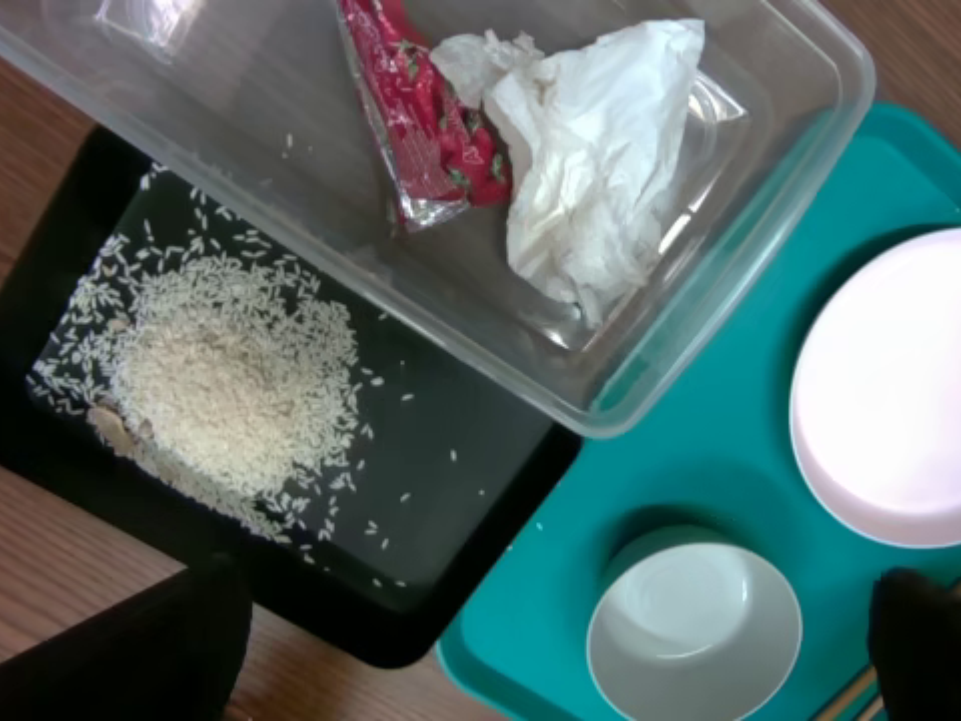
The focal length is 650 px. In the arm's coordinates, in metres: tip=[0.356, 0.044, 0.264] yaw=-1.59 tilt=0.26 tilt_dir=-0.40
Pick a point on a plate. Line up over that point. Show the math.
Plate: at (949, 373)
Going straight down, the gripper lands at: (512, 321)
Gap right in the picture ~ 0.258 m
Gap up in the picture ~ -0.030 m
Picture right, in the arm's axes = (cos(yaw), sin(yaw)) = (cos(-1.59), sin(-1.59)) = (-0.019, -1.000)
Picture up, in the arm's axes = (-sin(yaw), cos(yaw)) = (1.000, -0.019)
Move = gap right * picture right + gap up * picture up = 0.258 * (-0.019, -1.000) + (-0.030) * (1.000, -0.019) = (-0.035, -0.257) m
New position = tip + move = (0.356, 0.044) + (-0.035, -0.257) = (0.321, -0.213) m
Length of the move = sqrt((-0.035)**2 + (-0.257)**2) = 0.259 m
Lined up before moving (within 0.02 m)? 0.259 >= 0.02, so no
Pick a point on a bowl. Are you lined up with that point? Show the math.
Bowl: at (695, 619)
Going straight down, the gripper lands at: (512, 321)
Gap right in the picture ~ 0.113 m
Gap up in the picture ~ -0.189 m
Picture right, in the arm's axes = (cos(yaw), sin(yaw)) = (cos(-1.59), sin(-1.59)) = (-0.019, -1.000)
Picture up, in the arm's axes = (-sin(yaw), cos(yaw)) = (1.000, -0.019)
Move = gap right * picture right + gap up * picture up = 0.113 * (-0.019, -1.000) + (-0.189) * (1.000, -0.019) = (-0.191, -0.109) m
New position = tip + move = (0.356, 0.044) + (-0.191, -0.109) = (0.165, -0.065) m
Length of the move = sqrt((-0.191)**2 + (-0.109)**2) = 0.220 m
Lined up (within 0.02 m)? 0.220 >= 0.02, so no
